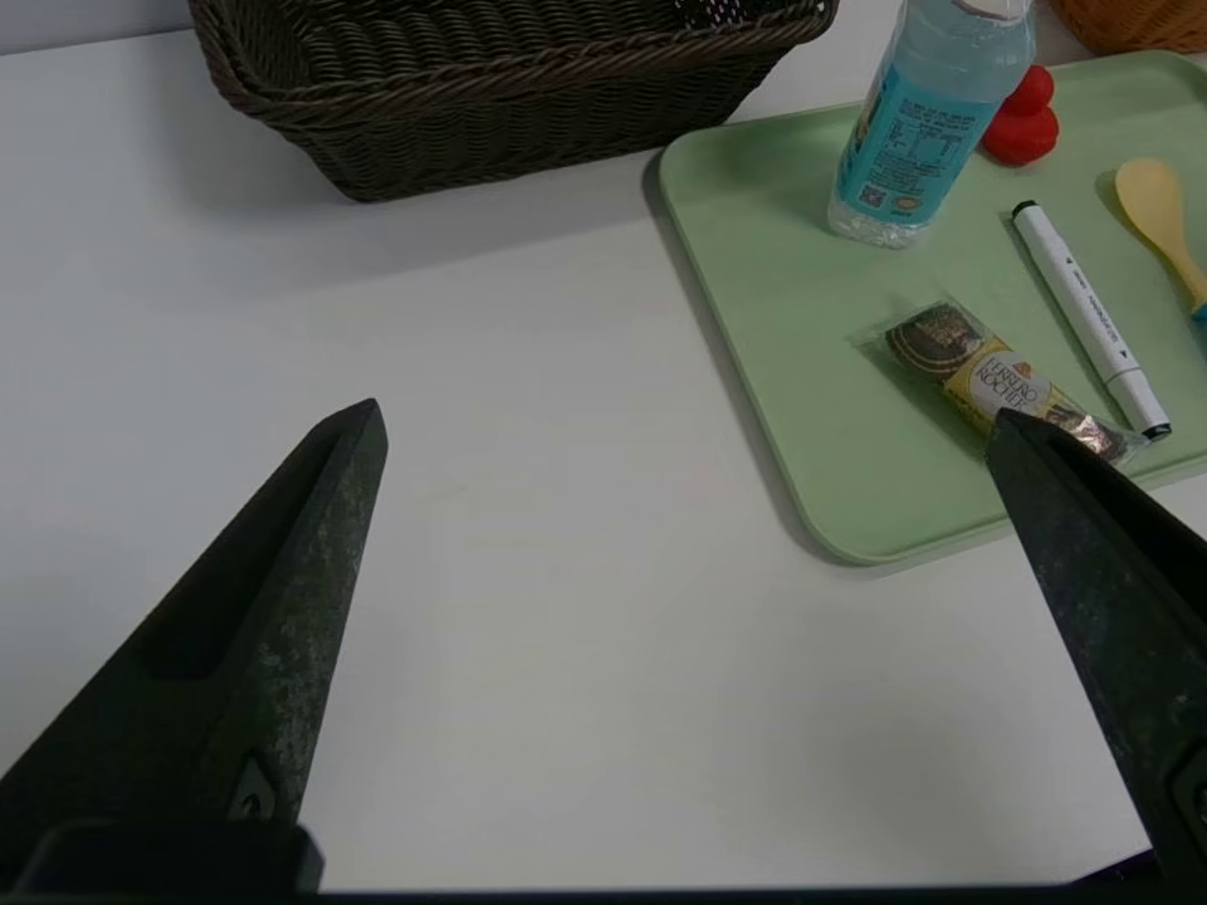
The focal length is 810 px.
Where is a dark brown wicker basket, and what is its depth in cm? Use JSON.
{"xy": [430, 96], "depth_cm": 35.7}
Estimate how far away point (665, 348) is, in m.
0.416
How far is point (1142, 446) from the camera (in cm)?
40.5
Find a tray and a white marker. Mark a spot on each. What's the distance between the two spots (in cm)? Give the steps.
Tray: pixel (876, 450), depth ≈ 39.7 cm
White marker: pixel (1117, 366), depth ≈ 41.1 cm
Offset in the image plane ≈ 13.5 cm
Depth offset = 41.1 - 39.7 = 1.4 cm
Straight-line distance = sqrt(offset in the image plane^2 + depth offset^2) = sqrt(13.5^2 + 1.4^2) = 13.6 cm
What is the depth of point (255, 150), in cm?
45.3
